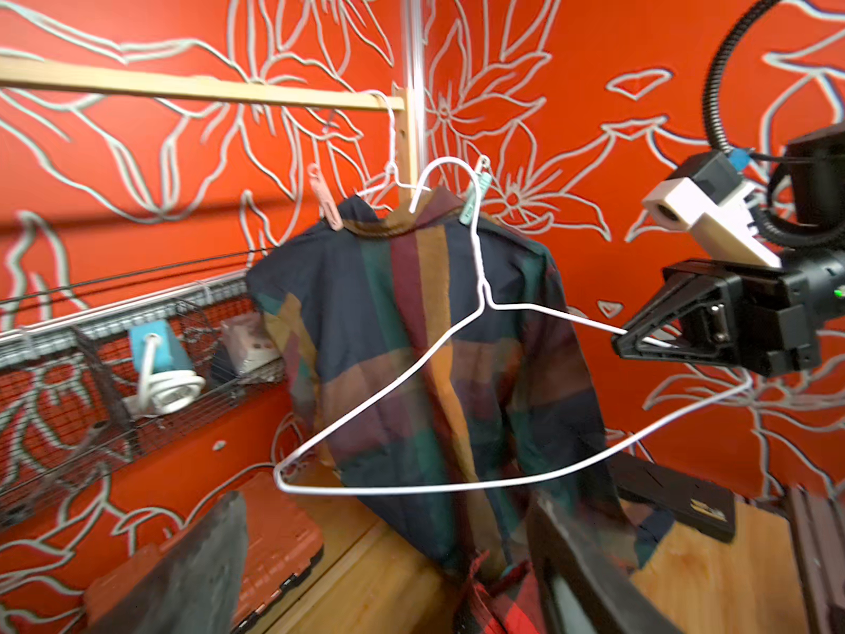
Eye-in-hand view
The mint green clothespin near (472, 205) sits 38 cm from the gripper's fingertips.
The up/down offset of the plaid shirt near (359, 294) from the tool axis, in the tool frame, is 9 cm down.
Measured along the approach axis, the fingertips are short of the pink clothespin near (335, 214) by 34 cm.
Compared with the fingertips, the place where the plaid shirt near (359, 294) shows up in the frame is higher.
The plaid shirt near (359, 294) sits 35 cm from the gripper's fingertips.
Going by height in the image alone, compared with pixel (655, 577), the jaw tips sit higher.
